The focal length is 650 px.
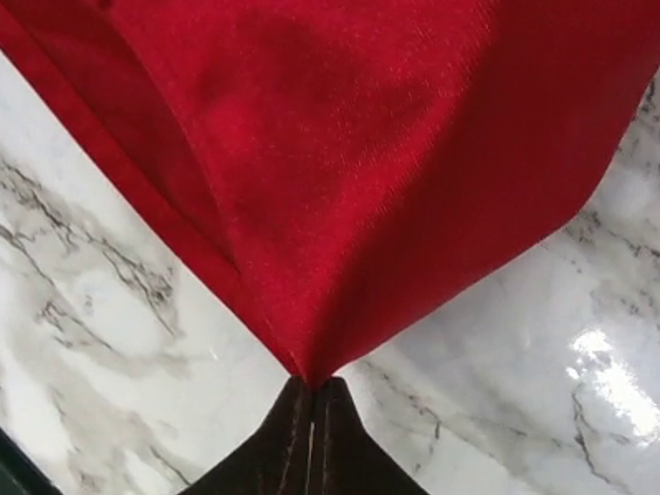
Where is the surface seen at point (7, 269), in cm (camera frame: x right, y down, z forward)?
(-10.9, 0.7, 22.1)

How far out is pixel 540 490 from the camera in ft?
0.571

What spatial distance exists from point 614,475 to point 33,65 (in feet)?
0.630

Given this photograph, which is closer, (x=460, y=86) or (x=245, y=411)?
(x=460, y=86)

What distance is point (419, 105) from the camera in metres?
0.120

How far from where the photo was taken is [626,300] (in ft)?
0.487

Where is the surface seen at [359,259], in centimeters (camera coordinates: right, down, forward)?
(0.6, 0.2, 12.5)

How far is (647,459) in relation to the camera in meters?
0.159

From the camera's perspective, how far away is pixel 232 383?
0.202 meters

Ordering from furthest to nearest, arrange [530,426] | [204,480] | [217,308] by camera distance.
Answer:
[217,308], [530,426], [204,480]

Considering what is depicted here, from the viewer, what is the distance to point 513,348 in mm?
163

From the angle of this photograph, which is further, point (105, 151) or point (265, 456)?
point (105, 151)

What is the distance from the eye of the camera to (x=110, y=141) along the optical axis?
185 millimetres

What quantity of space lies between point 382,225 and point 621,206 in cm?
5.8

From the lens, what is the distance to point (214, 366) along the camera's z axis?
202 millimetres

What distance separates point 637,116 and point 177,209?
0.118 meters

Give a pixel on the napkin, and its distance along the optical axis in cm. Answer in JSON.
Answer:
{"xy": [358, 105], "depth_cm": 12.7}

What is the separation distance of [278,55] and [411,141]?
0.037 metres
